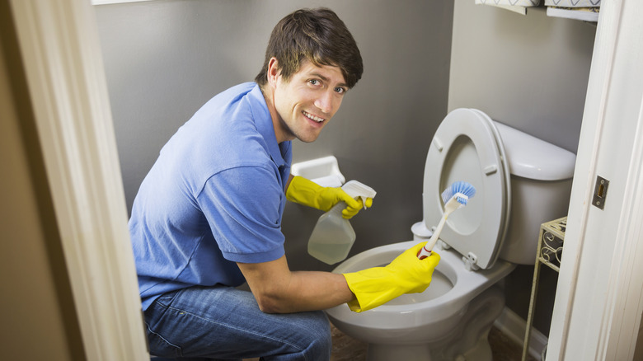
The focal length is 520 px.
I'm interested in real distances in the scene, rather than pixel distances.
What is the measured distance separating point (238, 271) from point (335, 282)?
0.87ft

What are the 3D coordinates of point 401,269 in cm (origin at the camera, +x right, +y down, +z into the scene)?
(19, 22, 128)

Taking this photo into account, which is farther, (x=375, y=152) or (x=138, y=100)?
(x=375, y=152)

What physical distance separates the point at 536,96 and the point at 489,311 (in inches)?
26.7

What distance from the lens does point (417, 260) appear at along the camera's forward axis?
1290 mm

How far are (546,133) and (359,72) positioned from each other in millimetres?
608

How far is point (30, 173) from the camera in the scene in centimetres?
48

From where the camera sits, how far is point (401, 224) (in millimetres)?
2072

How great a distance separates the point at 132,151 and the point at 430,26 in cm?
104

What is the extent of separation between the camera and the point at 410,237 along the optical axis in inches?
83.7

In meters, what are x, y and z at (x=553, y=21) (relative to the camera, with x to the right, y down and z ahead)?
(0.61, -0.42, 1.38)

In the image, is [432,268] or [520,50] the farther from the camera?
[520,50]

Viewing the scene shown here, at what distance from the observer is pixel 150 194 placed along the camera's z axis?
121 cm

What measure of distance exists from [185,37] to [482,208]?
3.11 ft

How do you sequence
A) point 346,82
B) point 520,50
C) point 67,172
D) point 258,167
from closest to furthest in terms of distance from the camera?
point 67,172
point 258,167
point 346,82
point 520,50

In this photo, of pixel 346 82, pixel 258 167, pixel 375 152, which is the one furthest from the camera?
pixel 375 152

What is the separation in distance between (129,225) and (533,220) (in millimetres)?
1037

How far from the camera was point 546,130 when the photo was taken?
1492 mm

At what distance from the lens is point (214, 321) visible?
1178 mm

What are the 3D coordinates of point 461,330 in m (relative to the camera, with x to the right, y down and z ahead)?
(0.45, 0.48, 1.67)

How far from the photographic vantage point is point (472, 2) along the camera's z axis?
65.7 inches

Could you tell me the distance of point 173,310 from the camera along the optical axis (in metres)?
1.20

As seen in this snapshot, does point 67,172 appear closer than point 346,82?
Yes
